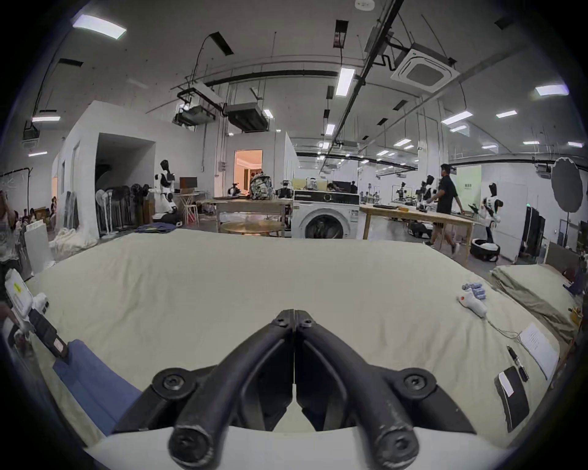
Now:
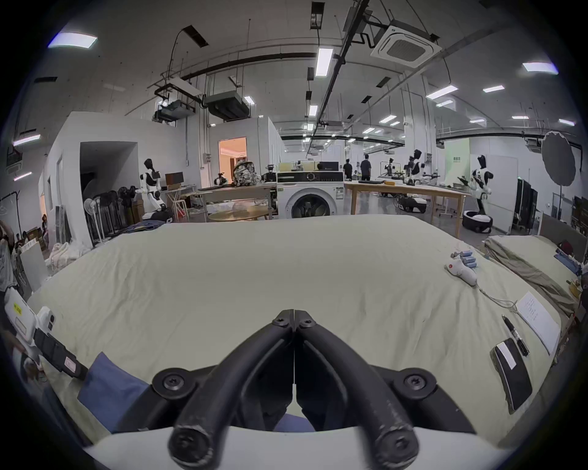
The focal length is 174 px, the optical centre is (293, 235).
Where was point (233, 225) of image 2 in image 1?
[247, 239]
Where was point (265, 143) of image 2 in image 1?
[280, 157]
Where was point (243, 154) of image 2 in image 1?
[258, 166]
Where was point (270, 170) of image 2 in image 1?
[285, 185]
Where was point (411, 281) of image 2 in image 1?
[426, 311]
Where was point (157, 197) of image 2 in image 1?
[170, 199]
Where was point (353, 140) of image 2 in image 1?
[366, 162]
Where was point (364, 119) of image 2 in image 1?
[379, 141]
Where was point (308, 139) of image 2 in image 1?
[322, 157]
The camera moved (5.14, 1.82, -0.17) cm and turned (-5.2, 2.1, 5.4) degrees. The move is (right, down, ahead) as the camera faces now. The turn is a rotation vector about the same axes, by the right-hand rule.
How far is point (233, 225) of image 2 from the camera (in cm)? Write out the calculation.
Same point in image 1: (247, 239)
Lens distortion: small
With the camera's turn undone = (247, 239) rotated by (5.2, -2.1, -5.4) degrees = (240, 228)
Shift in x = 240 - 233 = 7 px, too small to triangulate
Depth by eye ≈ 93.8 cm
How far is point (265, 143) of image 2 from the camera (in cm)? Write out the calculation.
Same point in image 1: (280, 157)
Lens distortion: too large to triangulate
Depth by eye ≈ 574.1 cm
